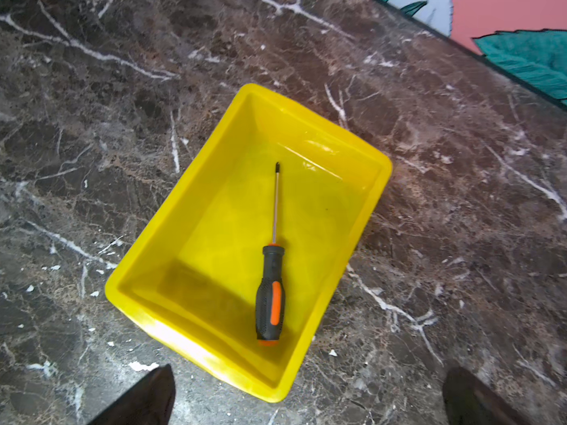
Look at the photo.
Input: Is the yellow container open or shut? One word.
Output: Open
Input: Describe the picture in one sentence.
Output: A screwdriver with a black and orange handle lies in a yellow bin on a dark brown marble-patterned surface.
Input: depth of the screwdriver at (270,294)
Measure in cm. Number only.
Output: 27.8
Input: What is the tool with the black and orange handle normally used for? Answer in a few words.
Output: Turning screws
